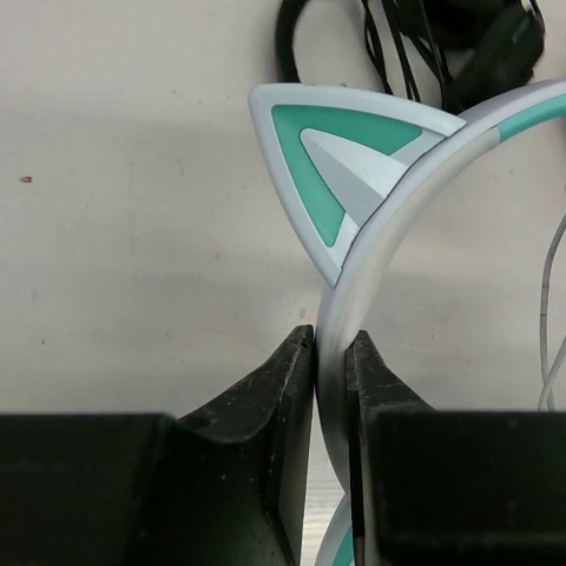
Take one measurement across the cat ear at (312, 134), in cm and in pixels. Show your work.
Real size: about 4.1 cm
Opposite edges: (256, 89), (388, 195)
Apparent size = sqrt((388 - 256)^2 + (195 - 89)^2) = 169 px
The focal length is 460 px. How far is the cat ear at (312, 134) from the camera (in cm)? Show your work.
Distance from the camera = focal length * real size / apparent size = 460 * 4.1 / 169 = 11.2 cm
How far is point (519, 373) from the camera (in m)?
0.355
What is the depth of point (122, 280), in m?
0.297
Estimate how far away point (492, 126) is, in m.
0.112
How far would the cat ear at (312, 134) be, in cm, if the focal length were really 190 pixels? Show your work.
Distance from the camera = focal length * real size / apparent size = 190 * 4.1 / 169 = 4.6 cm
